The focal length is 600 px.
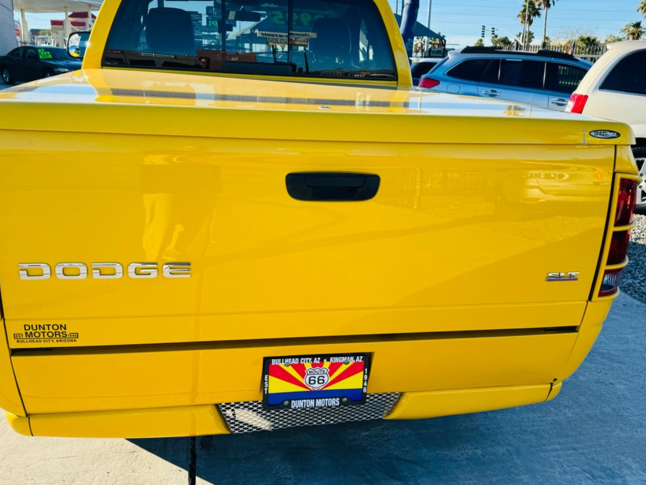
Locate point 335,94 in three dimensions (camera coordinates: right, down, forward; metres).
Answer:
(0.06, -0.64, 2.61)

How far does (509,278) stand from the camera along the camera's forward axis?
206 centimetres

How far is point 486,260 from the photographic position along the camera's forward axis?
2.02 m

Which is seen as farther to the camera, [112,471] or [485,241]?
[112,471]

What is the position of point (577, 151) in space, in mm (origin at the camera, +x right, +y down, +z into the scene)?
(834, -296, 1979)

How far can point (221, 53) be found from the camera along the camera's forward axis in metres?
3.71

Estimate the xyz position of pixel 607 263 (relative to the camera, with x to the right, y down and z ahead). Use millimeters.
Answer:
(1014, 74, 2156)

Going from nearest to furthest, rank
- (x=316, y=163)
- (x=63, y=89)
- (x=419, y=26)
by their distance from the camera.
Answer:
1. (x=316, y=163)
2. (x=63, y=89)
3. (x=419, y=26)

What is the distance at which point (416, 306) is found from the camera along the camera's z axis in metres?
2.04

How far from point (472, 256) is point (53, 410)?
147 cm

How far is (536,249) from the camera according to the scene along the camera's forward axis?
2.04 metres

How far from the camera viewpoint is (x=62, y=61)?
23888 mm

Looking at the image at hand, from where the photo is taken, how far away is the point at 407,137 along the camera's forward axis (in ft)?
6.14

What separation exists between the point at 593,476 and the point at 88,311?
2.28 metres

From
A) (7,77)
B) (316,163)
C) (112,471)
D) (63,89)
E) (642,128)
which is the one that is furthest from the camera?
(7,77)

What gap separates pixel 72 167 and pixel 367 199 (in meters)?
0.86

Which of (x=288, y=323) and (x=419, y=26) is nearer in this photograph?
(x=288, y=323)

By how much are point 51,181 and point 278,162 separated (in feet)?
2.09

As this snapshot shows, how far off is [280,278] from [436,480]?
1.36 meters

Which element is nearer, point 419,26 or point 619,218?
point 619,218

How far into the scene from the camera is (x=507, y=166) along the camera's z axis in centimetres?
195

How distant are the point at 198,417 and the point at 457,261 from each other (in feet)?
3.38

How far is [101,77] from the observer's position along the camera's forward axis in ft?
9.49
